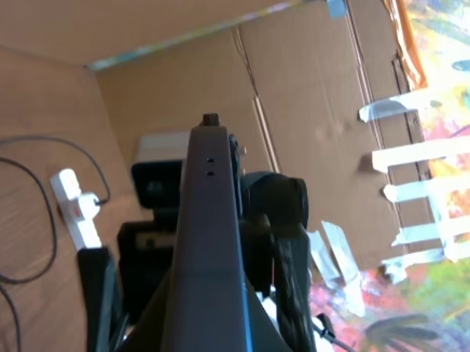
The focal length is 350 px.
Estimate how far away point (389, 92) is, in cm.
97.2
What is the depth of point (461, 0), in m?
0.923
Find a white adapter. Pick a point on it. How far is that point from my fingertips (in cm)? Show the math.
Where the fingertips would meet: at (208, 282), depth: about 9.5 cm
White adapter: at (78, 202), depth: about 67.0 cm
Forward = object depth - fingertip depth = 67.0 - 9.5 = 57.5 cm
Right of the fingertips: about -25.6 cm
Down from the fingertips: about 5.1 cm
Total distance = sqrt(forward^2 + right^2 + down^2) = sqrt(57.5^2 + (-25.6)^2 + 5.1^2) = 63.1 cm
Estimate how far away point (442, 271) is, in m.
1.030
